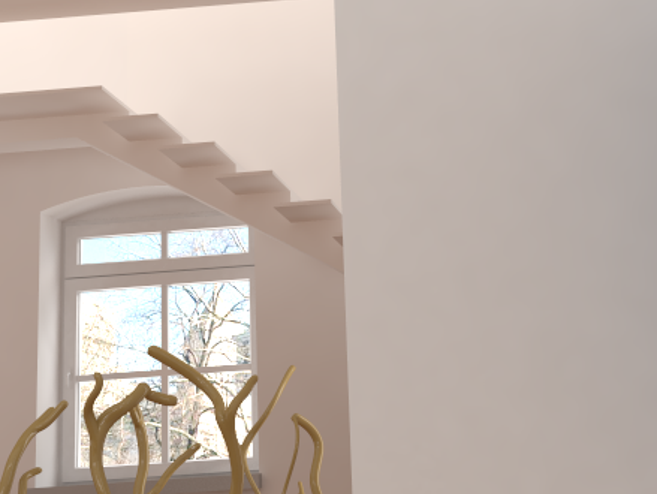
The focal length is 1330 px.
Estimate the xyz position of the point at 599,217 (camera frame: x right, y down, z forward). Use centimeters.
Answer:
(27, -3, 132)

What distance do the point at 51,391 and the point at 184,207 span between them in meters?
1.35

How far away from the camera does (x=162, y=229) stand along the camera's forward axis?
8.49 metres

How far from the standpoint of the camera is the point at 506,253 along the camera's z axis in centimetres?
133

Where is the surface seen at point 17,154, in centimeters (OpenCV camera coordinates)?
(-189, -57, 838)

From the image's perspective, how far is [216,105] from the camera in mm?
8215

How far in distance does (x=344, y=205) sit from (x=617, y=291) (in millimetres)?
289

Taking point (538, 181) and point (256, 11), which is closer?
point (538, 181)

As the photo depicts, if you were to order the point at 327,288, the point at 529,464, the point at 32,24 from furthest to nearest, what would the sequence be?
the point at 32,24 → the point at 327,288 → the point at 529,464

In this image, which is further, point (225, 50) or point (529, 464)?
point (225, 50)

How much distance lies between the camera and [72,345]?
8472 mm

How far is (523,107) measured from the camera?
1.35m

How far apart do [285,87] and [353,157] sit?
685cm

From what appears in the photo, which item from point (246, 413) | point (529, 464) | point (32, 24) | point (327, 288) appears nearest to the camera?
point (529, 464)

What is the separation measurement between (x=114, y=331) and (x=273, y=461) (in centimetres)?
286

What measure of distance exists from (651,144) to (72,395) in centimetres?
741

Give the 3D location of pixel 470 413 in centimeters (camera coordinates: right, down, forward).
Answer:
(14, 16, 131)

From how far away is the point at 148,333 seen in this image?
1025 centimetres

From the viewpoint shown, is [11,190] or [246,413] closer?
[11,190]

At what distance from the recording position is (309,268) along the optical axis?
7.95 m

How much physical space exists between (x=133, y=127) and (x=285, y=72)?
1258 millimetres

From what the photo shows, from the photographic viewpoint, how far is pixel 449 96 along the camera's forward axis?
1365 mm

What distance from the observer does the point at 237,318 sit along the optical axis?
1014 cm
